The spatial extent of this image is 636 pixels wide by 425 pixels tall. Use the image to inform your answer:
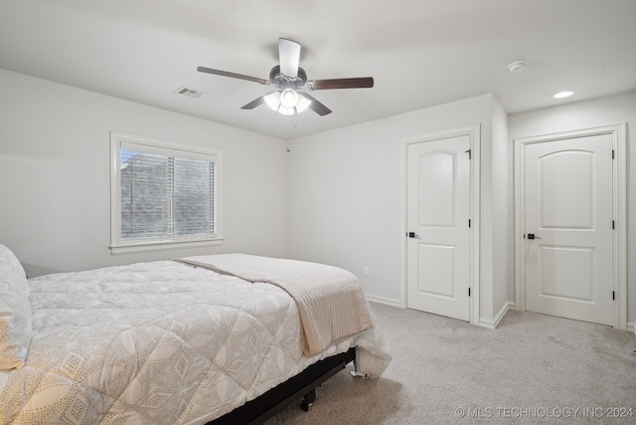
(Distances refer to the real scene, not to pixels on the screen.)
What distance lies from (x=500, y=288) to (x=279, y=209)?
3.29 meters

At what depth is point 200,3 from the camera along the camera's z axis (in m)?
1.80

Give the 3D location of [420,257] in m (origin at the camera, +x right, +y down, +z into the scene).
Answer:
(1.26, 0.55, 3.63)

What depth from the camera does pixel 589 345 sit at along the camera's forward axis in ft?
8.75

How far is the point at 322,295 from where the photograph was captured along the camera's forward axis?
1818 millimetres

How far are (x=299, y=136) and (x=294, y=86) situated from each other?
8.28ft

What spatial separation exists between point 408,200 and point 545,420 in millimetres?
2431

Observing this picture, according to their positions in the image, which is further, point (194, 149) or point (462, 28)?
point (194, 149)

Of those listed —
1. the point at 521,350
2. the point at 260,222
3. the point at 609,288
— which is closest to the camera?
the point at 521,350

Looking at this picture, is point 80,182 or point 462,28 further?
point 80,182

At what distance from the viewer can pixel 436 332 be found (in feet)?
9.73

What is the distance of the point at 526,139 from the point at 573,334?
220 cm

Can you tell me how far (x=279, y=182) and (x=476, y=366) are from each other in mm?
3683

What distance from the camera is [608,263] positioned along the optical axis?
10.4ft

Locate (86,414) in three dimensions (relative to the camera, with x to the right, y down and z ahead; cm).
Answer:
(-74, 64, 95)

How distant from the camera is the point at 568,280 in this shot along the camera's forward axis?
339 cm

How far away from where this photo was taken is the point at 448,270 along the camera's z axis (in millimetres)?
3408

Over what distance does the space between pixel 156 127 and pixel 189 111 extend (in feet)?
1.40

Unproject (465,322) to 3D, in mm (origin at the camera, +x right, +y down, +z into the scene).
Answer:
(1602, 1197, 3219)

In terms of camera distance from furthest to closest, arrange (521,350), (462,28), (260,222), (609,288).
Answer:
(260,222) → (609,288) → (521,350) → (462,28)

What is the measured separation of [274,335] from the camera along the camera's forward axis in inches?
60.3

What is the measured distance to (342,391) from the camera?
2.00m

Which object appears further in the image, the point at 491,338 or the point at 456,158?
the point at 456,158
